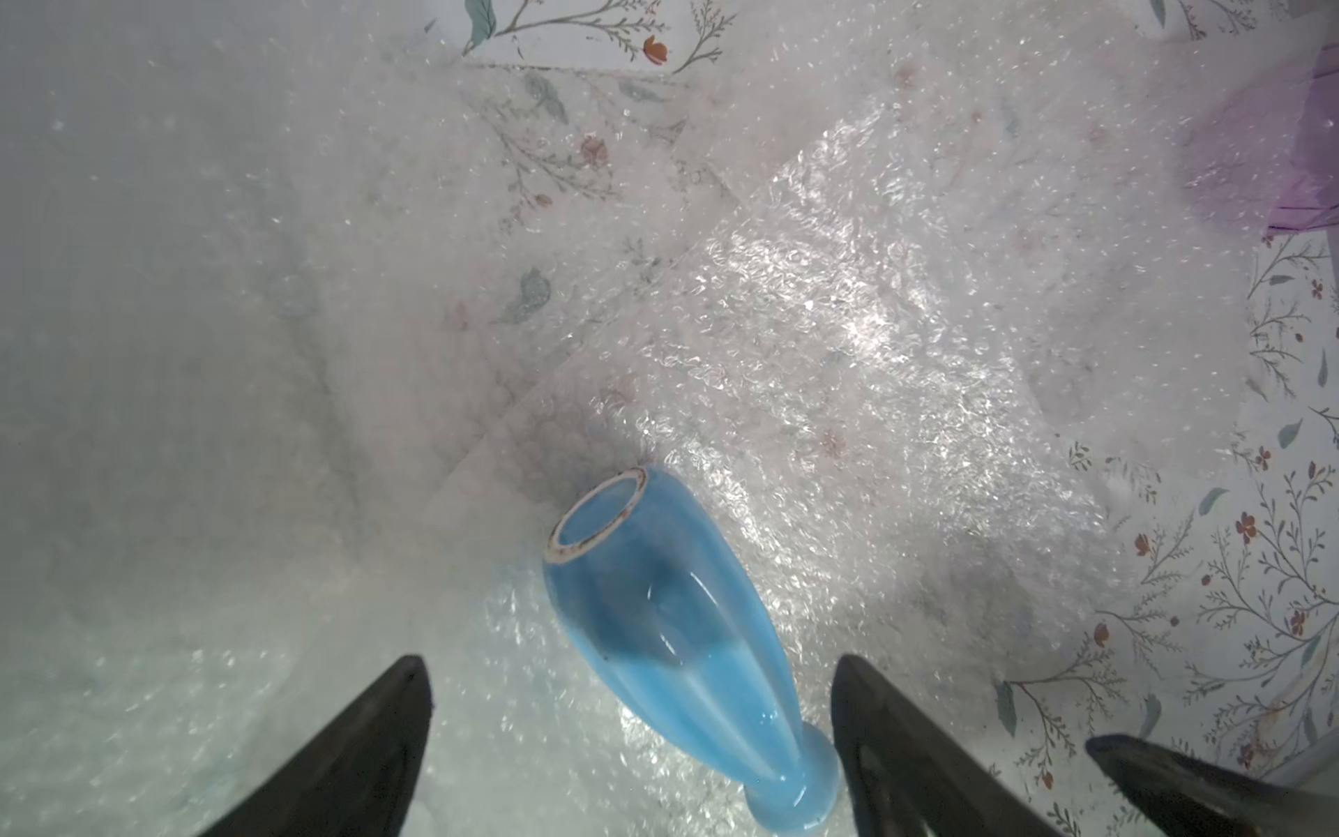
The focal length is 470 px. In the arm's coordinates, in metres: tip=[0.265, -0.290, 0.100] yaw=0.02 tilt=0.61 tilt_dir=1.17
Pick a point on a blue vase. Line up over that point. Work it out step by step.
Blue vase: at (653, 597)
Where the gripper would land: (604, 623)
Gap right in the picture ~ 0.013 m
Gap up in the picture ~ 0.007 m
Picture right, in the arm's axes = (cos(yaw), sin(yaw)) = (cos(0.02), sin(0.02)) = (1.000, 0.020)
Picture up, in the arm's axes = (-sin(yaw), cos(yaw)) = (-0.020, 1.000)
Move = gap right * picture right + gap up * picture up = 0.013 * (1.000, 0.020) + 0.007 * (-0.020, 1.000) = (0.013, 0.007) m
New position = tip + move = (0.265, -0.290) + (0.013, 0.007) = (0.278, -0.283) m
Length of the move = sqrt(0.013**2 + 0.007**2) = 0.015 m
Lined up already (within 0.02 m)? 0.015 < 0.02, so yes
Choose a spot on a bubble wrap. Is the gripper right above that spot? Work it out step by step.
Bubble wrap: at (788, 373)
Where the gripper would land: (604, 623)
Gap right in the picture ~ 0.095 m
Gap up in the picture ~ 0.076 m
Picture right, in the arm's axes = (cos(yaw), sin(yaw)) = (cos(0.02), sin(0.02)) = (1.000, 0.020)
Picture up, in the arm's axes = (-sin(yaw), cos(yaw)) = (-0.020, 1.000)
Move = gap right * picture right + gap up * picture up = 0.095 * (1.000, 0.020) + 0.076 * (-0.020, 1.000) = (0.093, 0.078) m
New position = tip + move = (0.265, -0.290) + (0.093, 0.078) = (0.358, -0.212) m
Length of the move = sqrt(0.093**2 + 0.078**2) = 0.121 m
Lined up (within 0.02 m)? 0.121 >= 0.02, so no
